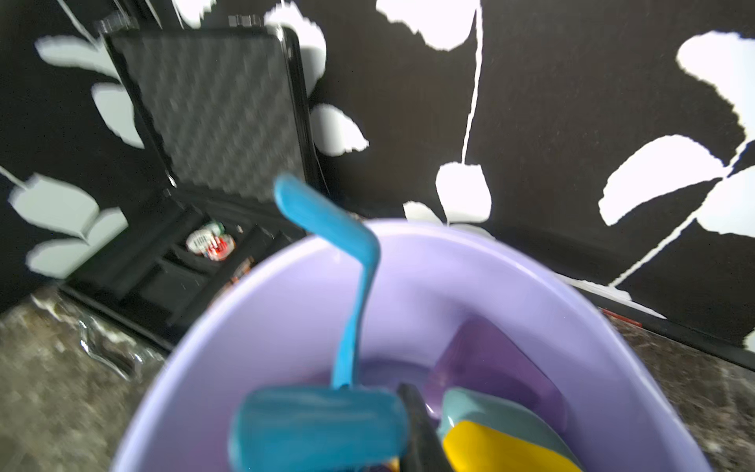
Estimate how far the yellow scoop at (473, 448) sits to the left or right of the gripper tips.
That's 4.4 centimetres to the right.

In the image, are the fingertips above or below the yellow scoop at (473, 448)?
In the image, the fingertips are above the yellow scoop at (473, 448).

